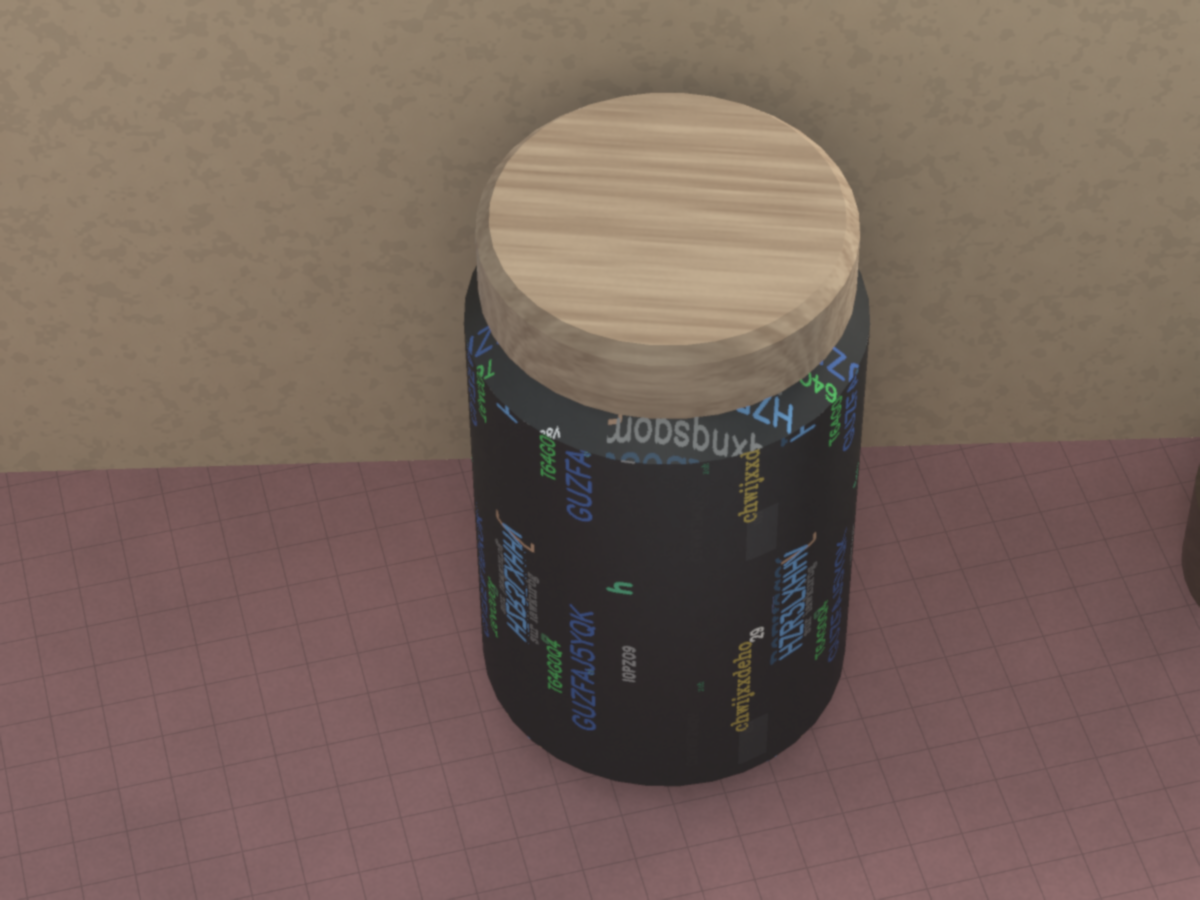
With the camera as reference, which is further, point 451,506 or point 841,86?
point 451,506

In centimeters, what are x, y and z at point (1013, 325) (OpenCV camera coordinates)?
(7.0, -2.1, 56.2)

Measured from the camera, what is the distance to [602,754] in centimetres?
52.6

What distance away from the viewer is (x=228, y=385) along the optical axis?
56.7 cm

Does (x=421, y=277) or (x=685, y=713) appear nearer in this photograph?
(x=685, y=713)

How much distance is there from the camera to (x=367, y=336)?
559mm

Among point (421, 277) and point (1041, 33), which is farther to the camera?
point (421, 277)

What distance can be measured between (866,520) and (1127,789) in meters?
0.07

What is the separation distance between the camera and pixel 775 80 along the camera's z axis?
0.52 metres

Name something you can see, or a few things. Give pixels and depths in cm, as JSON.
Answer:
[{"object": "jar", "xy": [665, 434], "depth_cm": 47.0}]

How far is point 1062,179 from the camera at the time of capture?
1.760 ft

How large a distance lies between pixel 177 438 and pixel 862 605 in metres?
0.12

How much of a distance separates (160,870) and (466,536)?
8.3cm

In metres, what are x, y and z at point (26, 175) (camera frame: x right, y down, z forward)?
(-0.091, -0.044, 0.528)

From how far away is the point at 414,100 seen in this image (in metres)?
0.52

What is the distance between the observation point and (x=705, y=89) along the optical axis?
1.703 feet

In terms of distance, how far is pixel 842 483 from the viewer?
49.7 centimetres
